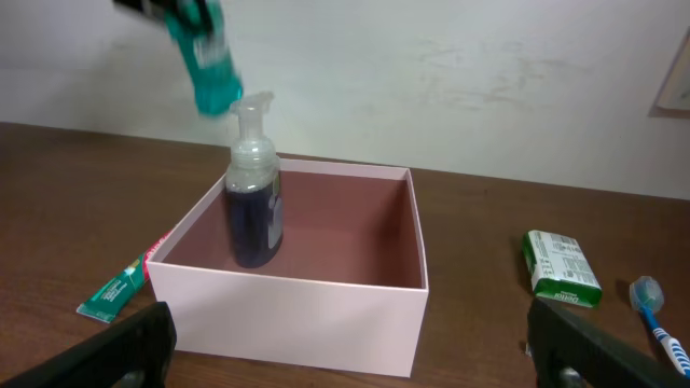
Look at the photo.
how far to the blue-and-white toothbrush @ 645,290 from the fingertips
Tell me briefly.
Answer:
The gap between the jaw tips and the blue-and-white toothbrush @ 645,290 is about 385 mm.
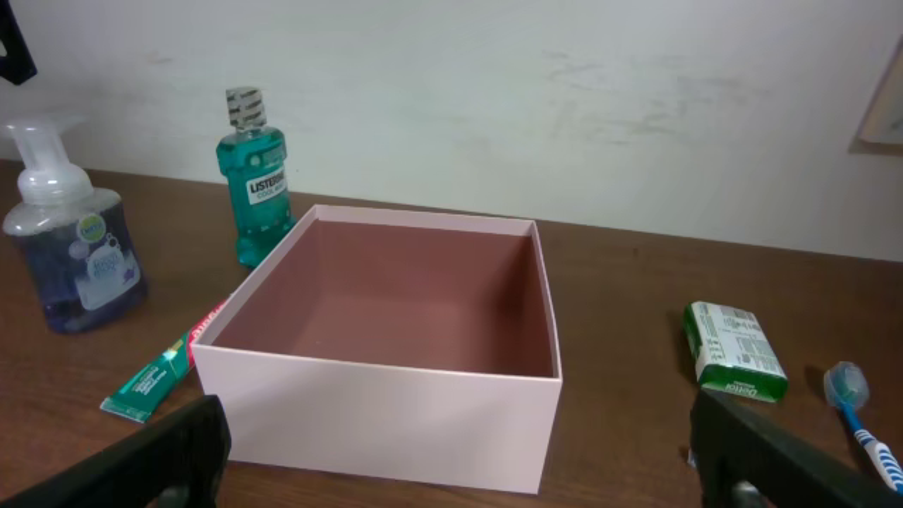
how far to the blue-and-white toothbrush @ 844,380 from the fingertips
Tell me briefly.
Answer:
The gap between the jaw tips and the blue-and-white toothbrush @ 844,380 is about 385 mm.
